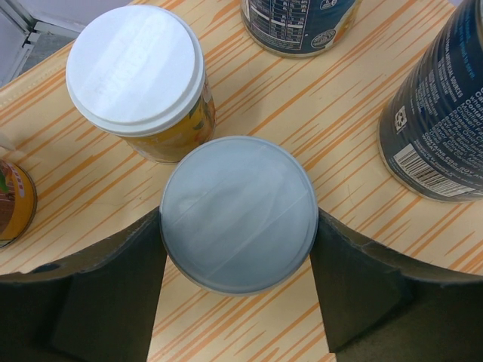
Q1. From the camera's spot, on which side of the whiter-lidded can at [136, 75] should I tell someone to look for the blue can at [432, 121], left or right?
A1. Right.

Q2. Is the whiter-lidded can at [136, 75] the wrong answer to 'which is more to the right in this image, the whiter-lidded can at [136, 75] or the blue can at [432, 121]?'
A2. Yes.

